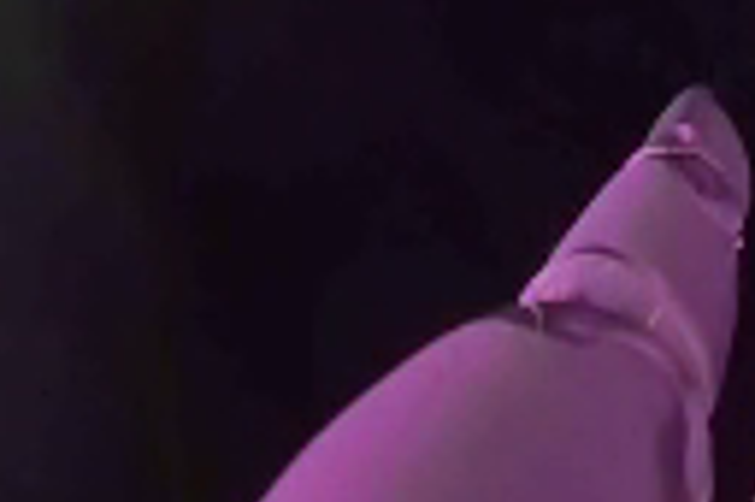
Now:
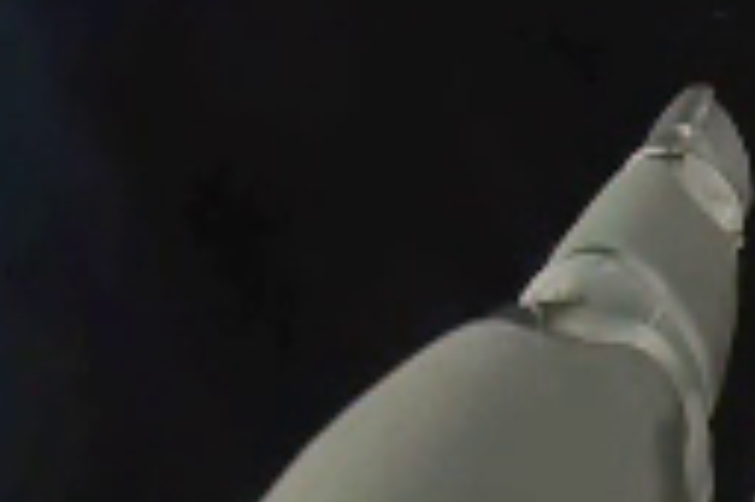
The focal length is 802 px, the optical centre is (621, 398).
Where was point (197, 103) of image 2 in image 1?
[235, 147]
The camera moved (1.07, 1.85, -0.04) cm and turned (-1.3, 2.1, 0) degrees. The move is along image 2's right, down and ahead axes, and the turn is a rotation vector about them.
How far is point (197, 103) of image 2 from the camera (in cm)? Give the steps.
Match in image 1: (235, 147)
Lens distortion: too large to triangulate
Depth ~ 71.6 cm
